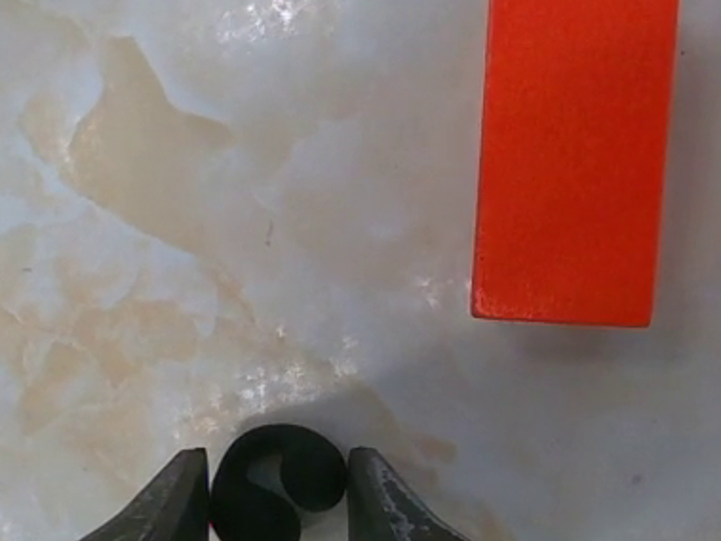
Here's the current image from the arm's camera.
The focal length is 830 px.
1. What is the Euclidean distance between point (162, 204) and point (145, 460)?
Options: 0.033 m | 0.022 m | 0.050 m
0.050 m
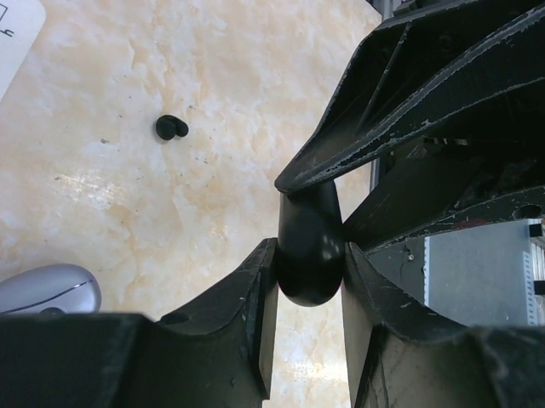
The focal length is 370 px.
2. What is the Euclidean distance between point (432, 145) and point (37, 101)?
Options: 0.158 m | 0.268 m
0.268 m
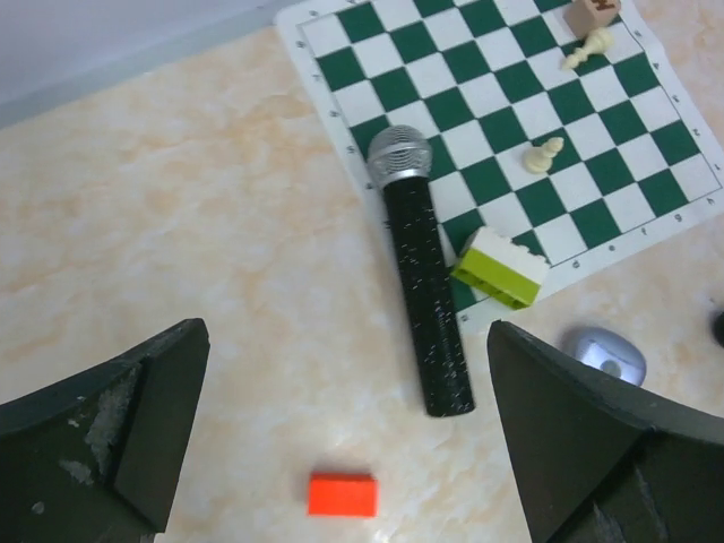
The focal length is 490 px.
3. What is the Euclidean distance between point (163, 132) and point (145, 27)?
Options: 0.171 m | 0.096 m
0.096 m
